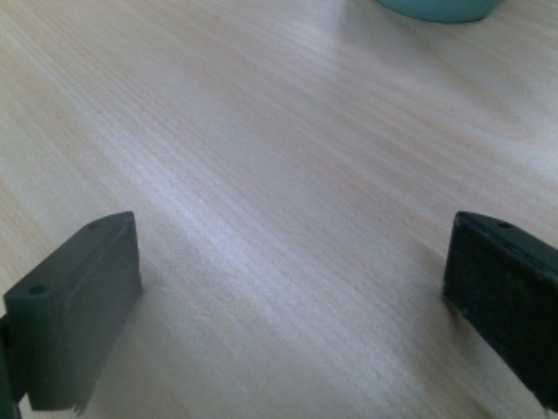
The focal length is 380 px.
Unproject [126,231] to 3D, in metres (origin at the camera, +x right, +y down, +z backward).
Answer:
(-0.034, 0.005, -0.081)

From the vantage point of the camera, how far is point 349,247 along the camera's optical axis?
4.29 inches

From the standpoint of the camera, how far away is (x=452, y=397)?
3.62 inches

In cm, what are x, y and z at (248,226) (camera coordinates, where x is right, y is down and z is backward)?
(-0.9, 0.5, -11.1)

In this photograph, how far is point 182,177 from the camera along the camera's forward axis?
0.118 metres

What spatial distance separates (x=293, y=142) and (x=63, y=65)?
0.094 m

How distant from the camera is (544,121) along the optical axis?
5.27 inches

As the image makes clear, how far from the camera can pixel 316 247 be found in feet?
0.356

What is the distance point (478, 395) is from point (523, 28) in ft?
0.470

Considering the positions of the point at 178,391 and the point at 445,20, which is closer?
the point at 178,391

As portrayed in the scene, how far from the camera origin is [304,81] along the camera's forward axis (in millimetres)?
140

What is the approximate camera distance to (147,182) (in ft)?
0.382

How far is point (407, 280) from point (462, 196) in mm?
34

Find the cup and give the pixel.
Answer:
(438,9)

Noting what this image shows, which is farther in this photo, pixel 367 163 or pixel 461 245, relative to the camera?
pixel 367 163

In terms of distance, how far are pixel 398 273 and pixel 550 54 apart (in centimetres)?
11.3

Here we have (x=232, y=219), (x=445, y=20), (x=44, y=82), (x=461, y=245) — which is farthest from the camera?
(x=445, y=20)

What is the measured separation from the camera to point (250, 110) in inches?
5.19
